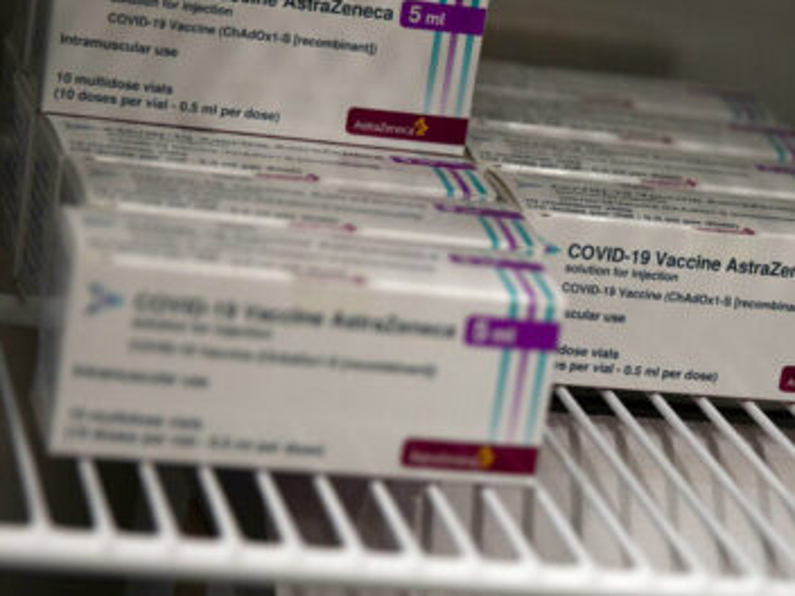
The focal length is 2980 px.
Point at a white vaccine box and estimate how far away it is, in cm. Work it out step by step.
Position in the image: (292, 348)
Opposite edges: (44, 330), (549, 371)
Size in the image = √((549 − 44)² + (371 − 330)²) = 507 px
Physical size ≈ 12.7 cm
Depth = focal length × physical size / size in the image = 2980 × 12.7 / 507 = 74.6 cm
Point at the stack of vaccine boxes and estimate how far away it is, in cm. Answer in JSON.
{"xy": [263, 193], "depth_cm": 79.7}
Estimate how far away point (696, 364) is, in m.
0.852
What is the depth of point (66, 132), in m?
0.808
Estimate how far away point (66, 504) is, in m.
1.006
